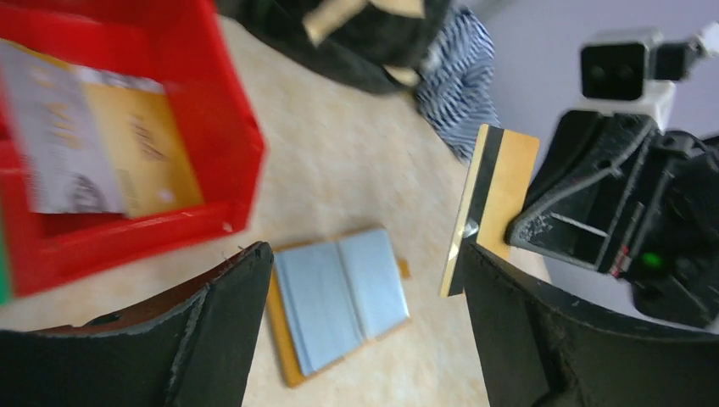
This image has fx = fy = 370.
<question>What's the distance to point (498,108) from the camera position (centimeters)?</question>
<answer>Depth: 84.9cm.</answer>
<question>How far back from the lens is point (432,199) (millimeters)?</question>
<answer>495mm or so.</answer>
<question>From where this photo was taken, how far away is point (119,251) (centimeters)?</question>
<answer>Its depth is about 18.4cm.</answer>
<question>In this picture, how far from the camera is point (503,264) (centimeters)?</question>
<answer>Looks like 11.5cm.</answer>
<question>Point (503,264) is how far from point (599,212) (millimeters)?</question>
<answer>~154mm</answer>
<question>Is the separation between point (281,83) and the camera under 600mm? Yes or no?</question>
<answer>Yes</answer>
